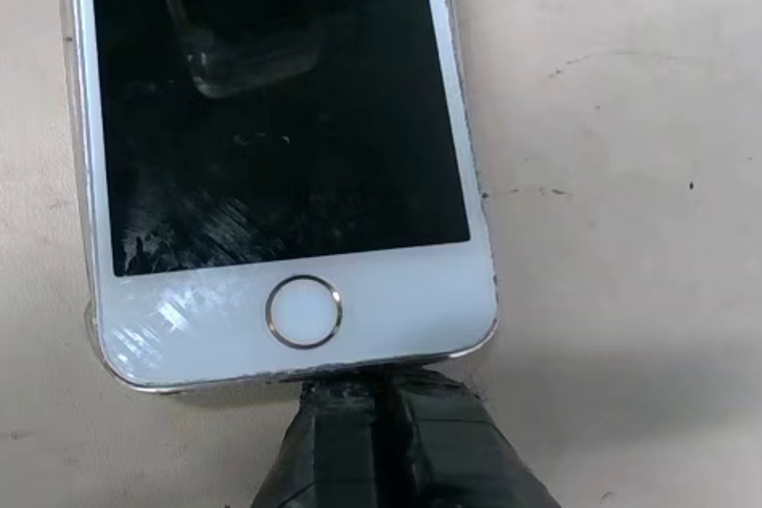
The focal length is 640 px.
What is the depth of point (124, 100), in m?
0.09
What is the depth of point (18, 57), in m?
0.10
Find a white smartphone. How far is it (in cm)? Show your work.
Pixel: (282, 213)
Edge pixels: (78, 175), (469, 136)
Apparent size = √((469 - 78)² + (175 - 136)²) = 393 px
Physical size ≈ 5.6 cm
Distance from the camera = focal length × physical size / apparent size = 640 × 5.6 / 393 = 9.1 cm
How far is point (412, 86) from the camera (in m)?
0.09
